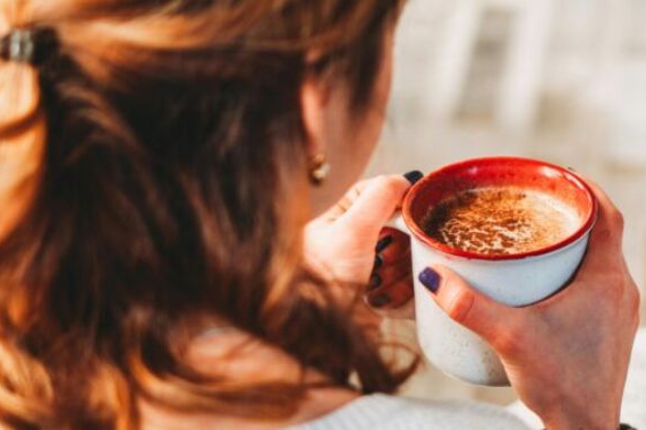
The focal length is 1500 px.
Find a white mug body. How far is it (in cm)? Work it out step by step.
Location: (493, 285)
Endpoints: (422, 351), (588, 231)
Apparent span = √((588 − 422)² + (351 − 231)²) = 205 px
Physical span ≈ 9.6 cm
Depth = focal length × physical span ÷ apparent span = 1500 × 9.6 ÷ 205 = 70.2 cm
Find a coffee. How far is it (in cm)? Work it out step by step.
Location: (501, 221)
Endpoints: (422, 222), (579, 220)
Apparent span = √((579 − 422)² + (222 − 220)²) = 157 px
Physical span ≈ 7.5 cm
Depth = focal length × physical span ÷ apparent span = 1500 × 7.5 ÷ 157 = 71.7 cm
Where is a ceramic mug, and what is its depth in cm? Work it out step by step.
Location: (490, 268)
Endpoints: (439, 368), (535, 161)
Apparent span = √((535 − 439)² + (368 − 161)²) = 228 px
Physical span ≈ 10.9 cm
Depth = focal length × physical span ÷ apparent span = 1500 × 10.9 ÷ 228 = 71.7 cm
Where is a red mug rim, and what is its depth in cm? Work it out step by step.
Location: (500, 257)
Endpoints: (401, 211), (597, 206)
Apparent span = √((597 − 401)² + (211 − 206)²) = 196 px
Physical span ≈ 9.0 cm
Depth = focal length × physical span ÷ apparent span = 1500 × 9.0 ÷ 196 = 68.9 cm
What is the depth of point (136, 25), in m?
0.584
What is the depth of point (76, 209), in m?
0.621
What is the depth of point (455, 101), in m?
1.527
